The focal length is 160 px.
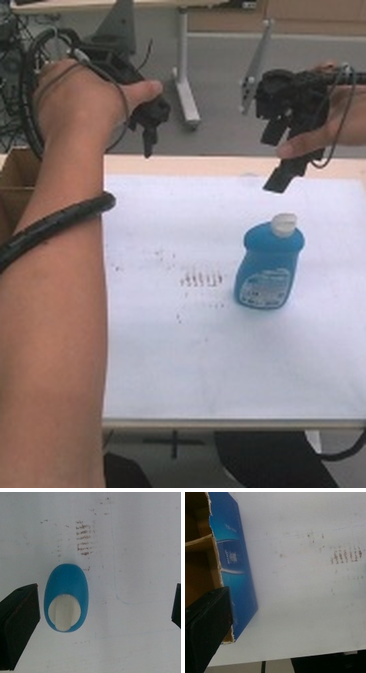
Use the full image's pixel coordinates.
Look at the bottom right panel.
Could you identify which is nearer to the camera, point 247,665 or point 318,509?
point 318,509

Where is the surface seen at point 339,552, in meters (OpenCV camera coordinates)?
(0.146, -0.068, 0.363)

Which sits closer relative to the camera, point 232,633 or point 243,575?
point 232,633

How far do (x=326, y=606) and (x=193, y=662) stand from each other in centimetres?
35.6

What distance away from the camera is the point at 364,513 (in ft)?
1.133

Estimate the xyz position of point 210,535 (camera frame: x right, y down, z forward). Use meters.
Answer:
(-0.084, -0.060, 0.218)

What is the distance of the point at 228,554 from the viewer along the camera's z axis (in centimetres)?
25.9

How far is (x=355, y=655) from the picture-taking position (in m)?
0.623

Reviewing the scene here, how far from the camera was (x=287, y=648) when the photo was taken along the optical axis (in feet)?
1.351

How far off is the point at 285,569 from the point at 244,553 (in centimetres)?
9.9

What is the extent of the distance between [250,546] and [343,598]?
25.1cm

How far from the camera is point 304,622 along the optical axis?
39.7cm

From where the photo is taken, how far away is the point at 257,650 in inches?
16.55

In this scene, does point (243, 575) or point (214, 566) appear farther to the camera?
point (214, 566)

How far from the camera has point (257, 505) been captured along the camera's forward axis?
36.5cm

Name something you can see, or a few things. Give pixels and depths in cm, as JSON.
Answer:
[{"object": "blue printed packet", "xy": [231, 556], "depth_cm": 27.0}]

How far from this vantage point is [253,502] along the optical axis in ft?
1.199

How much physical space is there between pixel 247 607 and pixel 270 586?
90mm
